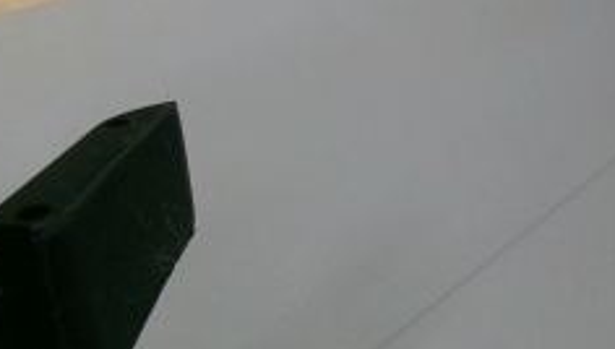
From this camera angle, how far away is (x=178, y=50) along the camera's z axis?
1.134ft

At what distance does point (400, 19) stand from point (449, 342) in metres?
0.227

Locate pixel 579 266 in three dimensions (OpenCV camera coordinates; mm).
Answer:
(124, 42, 243)

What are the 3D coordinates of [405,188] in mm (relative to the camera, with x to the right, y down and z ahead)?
(49, 7, 275)

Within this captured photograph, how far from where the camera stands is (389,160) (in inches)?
11.33

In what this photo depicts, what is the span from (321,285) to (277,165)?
0.234 ft

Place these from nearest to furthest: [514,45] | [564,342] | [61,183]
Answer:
1. [61,183]
2. [564,342]
3. [514,45]

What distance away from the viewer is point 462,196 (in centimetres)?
27.1

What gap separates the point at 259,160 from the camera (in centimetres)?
28.9

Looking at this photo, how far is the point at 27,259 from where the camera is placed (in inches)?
2.75

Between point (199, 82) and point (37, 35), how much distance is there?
0.105 m

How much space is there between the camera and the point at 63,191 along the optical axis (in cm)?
7.5

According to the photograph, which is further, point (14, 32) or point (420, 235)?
point (14, 32)

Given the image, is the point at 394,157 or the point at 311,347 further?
the point at 394,157

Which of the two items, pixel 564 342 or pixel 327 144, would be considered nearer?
pixel 564 342

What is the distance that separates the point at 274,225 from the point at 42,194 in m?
0.188

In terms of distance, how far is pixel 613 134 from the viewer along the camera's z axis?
0.983ft

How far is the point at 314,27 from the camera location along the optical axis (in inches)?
14.30

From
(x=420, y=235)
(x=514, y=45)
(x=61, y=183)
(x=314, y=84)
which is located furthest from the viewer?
(x=514, y=45)

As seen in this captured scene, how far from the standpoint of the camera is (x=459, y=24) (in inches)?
14.46

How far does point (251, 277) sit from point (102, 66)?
16.6cm

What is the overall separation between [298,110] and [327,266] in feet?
0.330

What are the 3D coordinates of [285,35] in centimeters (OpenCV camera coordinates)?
(-1.2, -8.6, 35.7)
